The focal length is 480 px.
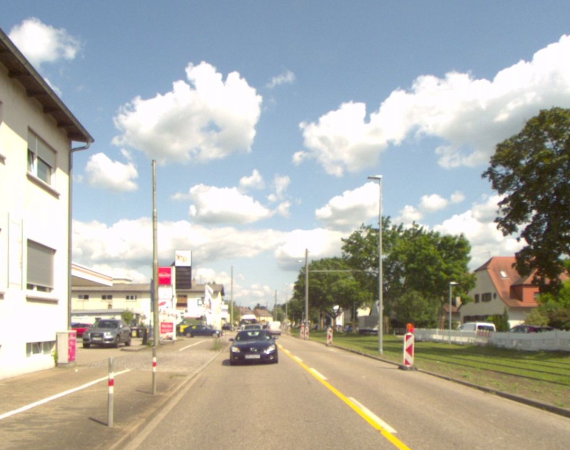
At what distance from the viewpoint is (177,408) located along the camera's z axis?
892cm

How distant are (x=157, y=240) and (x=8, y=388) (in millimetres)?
18430

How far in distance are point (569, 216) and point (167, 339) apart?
2327 cm

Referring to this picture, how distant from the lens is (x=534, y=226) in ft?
90.5

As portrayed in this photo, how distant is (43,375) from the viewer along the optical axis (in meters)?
12.3

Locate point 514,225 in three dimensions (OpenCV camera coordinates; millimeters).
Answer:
(12646, 295, 28238)

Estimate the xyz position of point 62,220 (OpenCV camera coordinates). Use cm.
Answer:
(-691, -9, 1481)

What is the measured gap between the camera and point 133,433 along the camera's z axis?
6.34 metres

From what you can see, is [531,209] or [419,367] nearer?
[419,367]

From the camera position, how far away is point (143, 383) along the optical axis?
458 inches

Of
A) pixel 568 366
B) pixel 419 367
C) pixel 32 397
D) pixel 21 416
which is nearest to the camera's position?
pixel 21 416

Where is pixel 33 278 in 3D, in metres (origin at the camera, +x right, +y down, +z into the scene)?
(-6.89, 1.46, 12.70)

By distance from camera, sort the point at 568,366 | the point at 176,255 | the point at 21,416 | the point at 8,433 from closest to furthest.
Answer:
the point at 8,433, the point at 21,416, the point at 568,366, the point at 176,255

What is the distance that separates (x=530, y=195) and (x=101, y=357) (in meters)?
22.6

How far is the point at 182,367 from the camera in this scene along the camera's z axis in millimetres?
16515

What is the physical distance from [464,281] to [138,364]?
3134 cm

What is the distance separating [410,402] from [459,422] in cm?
186

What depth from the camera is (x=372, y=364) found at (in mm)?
18546

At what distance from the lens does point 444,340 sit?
3699 centimetres

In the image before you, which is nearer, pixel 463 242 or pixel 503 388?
pixel 503 388

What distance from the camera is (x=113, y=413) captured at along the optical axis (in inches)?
302

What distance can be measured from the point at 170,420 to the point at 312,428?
2.54 meters

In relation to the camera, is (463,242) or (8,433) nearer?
(8,433)
